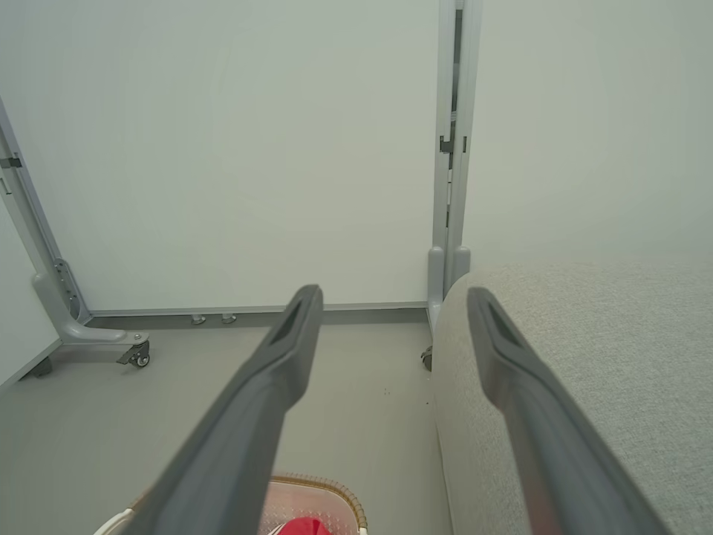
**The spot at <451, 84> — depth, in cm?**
around 74.9 cm

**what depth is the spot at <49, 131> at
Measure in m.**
around 0.827 m

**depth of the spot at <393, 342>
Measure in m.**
around 0.935 m

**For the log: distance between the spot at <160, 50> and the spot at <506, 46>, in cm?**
around 70.6 cm

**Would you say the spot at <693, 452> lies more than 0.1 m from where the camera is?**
yes

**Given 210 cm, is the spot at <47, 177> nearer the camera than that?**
yes

